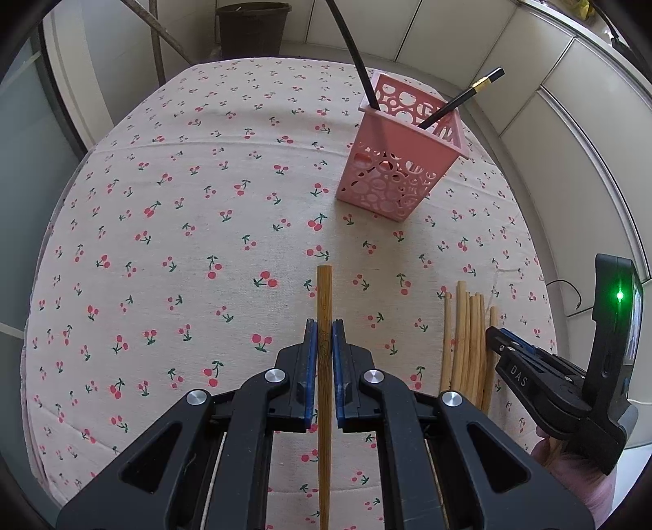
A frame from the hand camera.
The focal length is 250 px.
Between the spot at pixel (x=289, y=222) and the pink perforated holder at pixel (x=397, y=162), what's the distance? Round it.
It's about 10 cm.
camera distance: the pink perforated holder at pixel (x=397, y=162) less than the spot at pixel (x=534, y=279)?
Yes
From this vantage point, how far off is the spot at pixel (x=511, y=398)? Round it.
Close to 18 cm.
